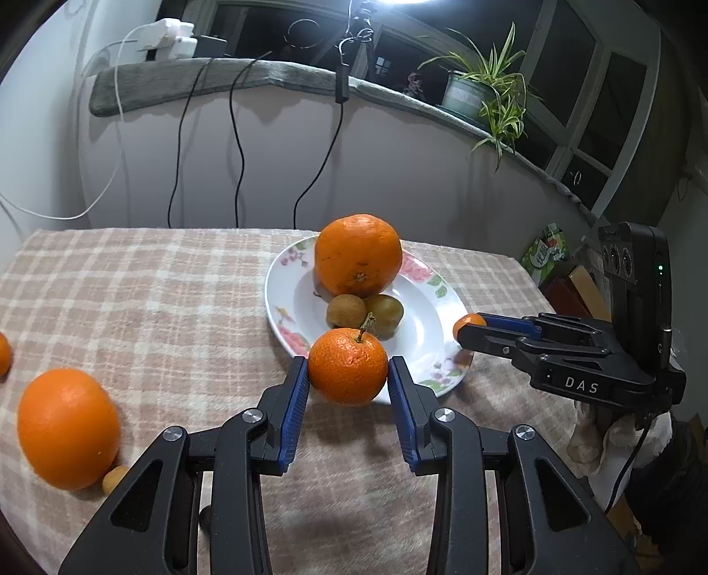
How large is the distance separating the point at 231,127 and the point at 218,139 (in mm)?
28

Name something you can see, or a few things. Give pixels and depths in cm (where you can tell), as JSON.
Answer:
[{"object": "potted plant", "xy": [486, 89], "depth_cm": 39.9}, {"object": "small brown fruit", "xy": [114, 478]}, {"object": "stemmed mandarin", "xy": [348, 366], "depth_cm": 10.7}, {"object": "flowered white plate", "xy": [283, 283], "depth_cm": 20.8}]

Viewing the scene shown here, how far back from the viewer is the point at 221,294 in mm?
213

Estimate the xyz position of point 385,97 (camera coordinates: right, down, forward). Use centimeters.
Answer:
(5.9, -32.2, 35.9)

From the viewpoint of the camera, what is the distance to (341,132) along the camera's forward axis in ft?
1.296

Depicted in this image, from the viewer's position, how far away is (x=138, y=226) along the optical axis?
388mm

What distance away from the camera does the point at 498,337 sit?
0.536 ft

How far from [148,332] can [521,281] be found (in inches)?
20.38

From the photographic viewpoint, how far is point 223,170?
0.384 meters

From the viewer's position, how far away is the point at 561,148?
1.301 m

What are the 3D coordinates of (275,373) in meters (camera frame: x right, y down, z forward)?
(-0.052, 0.055, 0.181)

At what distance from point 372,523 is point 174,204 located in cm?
51.7

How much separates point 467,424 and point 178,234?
298mm

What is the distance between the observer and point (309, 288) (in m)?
0.233

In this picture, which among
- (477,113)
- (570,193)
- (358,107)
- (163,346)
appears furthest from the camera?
(570,193)

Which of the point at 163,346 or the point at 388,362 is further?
the point at 163,346

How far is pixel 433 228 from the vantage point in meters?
0.607

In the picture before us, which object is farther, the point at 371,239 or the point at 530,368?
the point at 371,239
